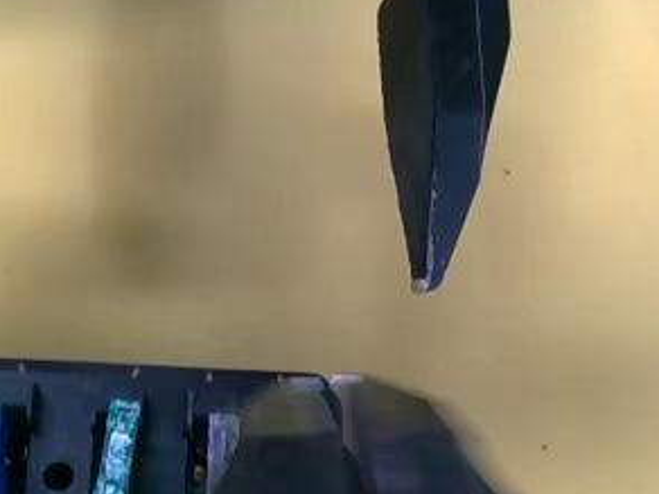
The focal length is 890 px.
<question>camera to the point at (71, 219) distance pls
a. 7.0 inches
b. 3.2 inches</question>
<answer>a.</answer>
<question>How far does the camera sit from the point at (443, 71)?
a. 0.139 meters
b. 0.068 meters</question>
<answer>a.</answer>
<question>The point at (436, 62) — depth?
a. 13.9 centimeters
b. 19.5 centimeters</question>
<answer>a.</answer>
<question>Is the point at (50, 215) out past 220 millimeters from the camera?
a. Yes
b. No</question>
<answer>b.</answer>
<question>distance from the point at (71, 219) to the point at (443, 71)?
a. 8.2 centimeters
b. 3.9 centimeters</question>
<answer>a.</answer>
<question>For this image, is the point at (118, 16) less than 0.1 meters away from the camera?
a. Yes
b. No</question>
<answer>b.</answer>
